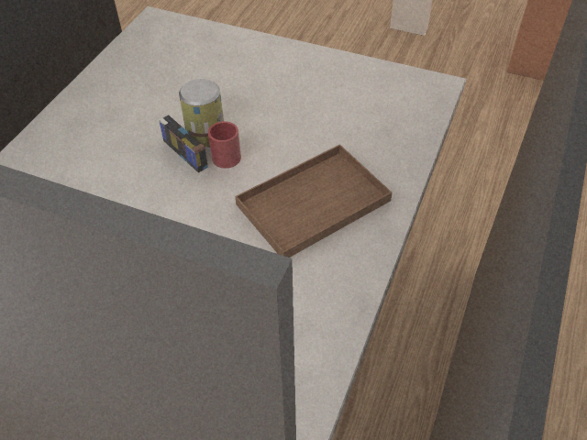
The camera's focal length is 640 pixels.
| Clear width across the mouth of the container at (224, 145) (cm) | 5 |
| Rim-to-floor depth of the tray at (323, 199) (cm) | 2 |
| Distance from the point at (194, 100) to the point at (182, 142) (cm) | 8 |
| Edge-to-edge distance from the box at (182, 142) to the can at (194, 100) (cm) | 1 |
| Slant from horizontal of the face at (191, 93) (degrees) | 0 |
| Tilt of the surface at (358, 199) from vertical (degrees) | 90 |
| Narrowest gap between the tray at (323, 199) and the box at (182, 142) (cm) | 11 |
